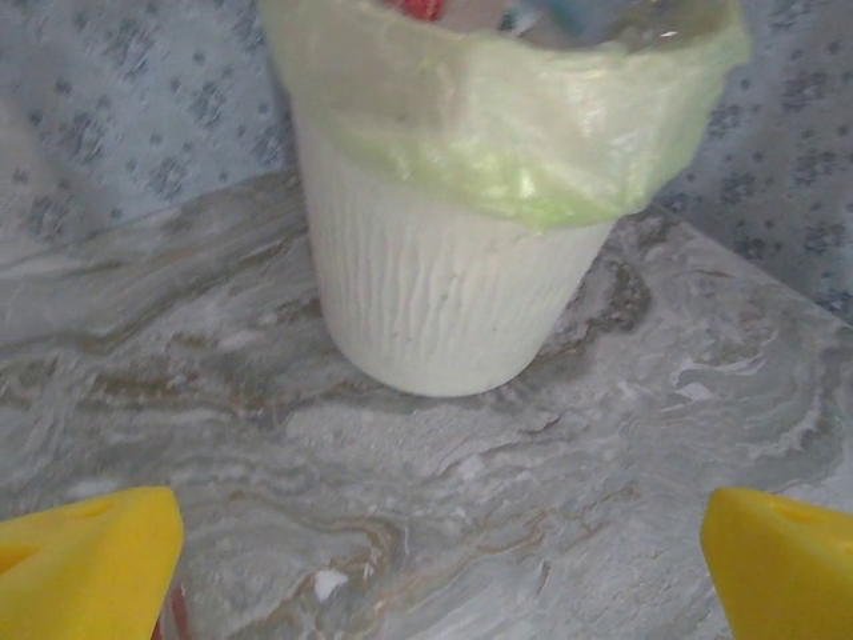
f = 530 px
The gripper's remaining advance to be level with the bin at (440, 294) is 231mm.
